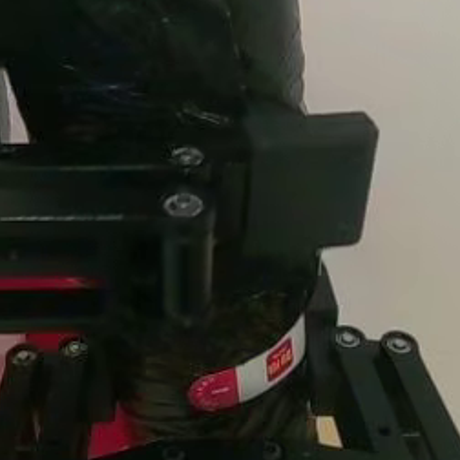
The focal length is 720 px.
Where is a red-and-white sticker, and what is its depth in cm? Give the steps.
Pixel: (252, 376)
Edges: (194, 408), (305, 341)
Span in pixels = sqrt((305 - 194)^2 + (408 - 341)^2) = 130 px
Actual span: about 2.5 cm
Distance from the camera = focal length * actual span / span in pixels = 720 * 2.5 / 130 = 13.8 cm
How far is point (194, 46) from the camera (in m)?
0.102
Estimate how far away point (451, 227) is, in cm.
30.0
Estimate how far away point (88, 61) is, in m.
0.105
